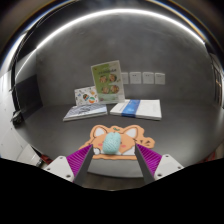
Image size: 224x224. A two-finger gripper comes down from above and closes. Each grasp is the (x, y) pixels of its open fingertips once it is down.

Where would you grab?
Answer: [[102, 142], [123, 144]]

